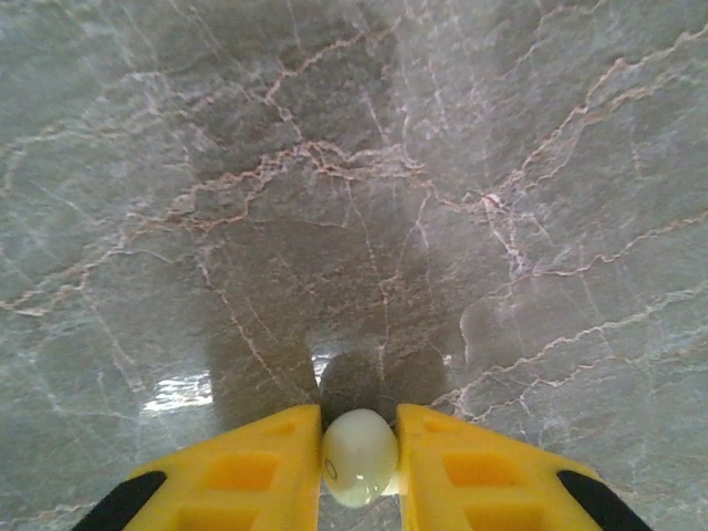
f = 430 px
Would you say pixel (126, 481) sits under 30 millimetres away from the camera? Yes or no?

no

Tell me if pixel (558, 497) is farther away than pixel (256, 332). Yes or no?

no

Need to know how much deeper pixel (520, 381) is than pixel (381, 20). Roughly is fine. Tell me briefly.

Approximately 31 millimetres.

How far does pixel (362, 216) lie from the point of view of this shot? Roughly is fine. Tell me briefly.

The depth is 78 millimetres.

Camera-to-pixel (230, 259) range? Roughly is fine. Tell me briefly.

About 78 millimetres.

Give me the direct distance from pixel (381, 20) to pixel (126, 481). Roughly is fine. Tell me briefly.

~78 millimetres

